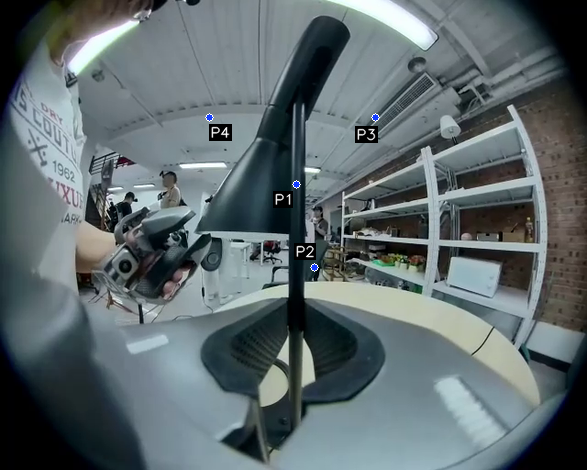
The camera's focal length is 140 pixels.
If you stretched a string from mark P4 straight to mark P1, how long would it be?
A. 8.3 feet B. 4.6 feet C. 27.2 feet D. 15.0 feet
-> A
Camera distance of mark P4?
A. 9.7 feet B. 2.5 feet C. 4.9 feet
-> C
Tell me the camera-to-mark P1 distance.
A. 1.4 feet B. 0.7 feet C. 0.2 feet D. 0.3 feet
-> D
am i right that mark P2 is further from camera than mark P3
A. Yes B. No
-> B
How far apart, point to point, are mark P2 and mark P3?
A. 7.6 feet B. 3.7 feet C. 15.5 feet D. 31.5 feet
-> A
